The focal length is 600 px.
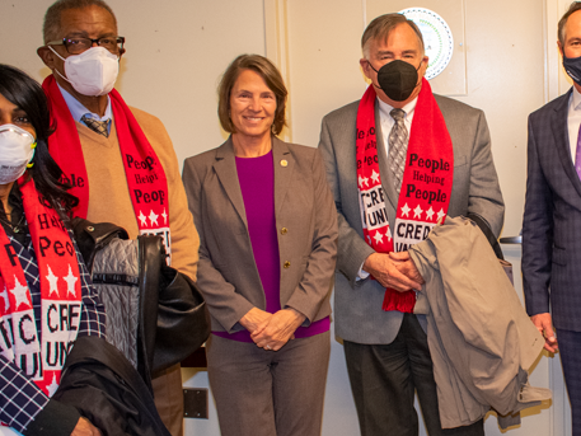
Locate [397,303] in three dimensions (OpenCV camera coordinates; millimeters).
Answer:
(411, 328, 2299)

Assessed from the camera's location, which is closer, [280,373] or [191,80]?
[280,373]

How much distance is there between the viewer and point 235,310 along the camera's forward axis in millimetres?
2135

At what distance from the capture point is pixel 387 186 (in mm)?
2340

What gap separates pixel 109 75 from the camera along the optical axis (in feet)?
6.46

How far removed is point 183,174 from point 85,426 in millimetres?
1163

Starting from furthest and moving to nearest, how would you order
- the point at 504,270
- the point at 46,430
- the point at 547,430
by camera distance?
the point at 547,430 > the point at 504,270 > the point at 46,430

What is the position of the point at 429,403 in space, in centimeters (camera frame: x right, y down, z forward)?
(54, 72, 231)

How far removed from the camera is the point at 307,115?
305 cm

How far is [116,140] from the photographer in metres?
2.05

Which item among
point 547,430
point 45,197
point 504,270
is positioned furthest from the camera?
point 547,430

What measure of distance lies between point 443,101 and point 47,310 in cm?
172

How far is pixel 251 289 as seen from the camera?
7.25 ft

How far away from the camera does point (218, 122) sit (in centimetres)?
302

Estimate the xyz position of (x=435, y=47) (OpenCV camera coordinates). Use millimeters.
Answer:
(719, -845, 2939)

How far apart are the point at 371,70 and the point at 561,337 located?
4.24 ft

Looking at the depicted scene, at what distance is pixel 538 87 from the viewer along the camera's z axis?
2.92 metres

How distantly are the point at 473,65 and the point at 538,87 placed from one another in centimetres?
33

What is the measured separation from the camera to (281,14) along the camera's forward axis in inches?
116

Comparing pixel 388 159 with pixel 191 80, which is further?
pixel 191 80

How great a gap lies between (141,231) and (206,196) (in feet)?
1.17

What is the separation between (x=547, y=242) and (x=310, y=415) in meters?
1.18
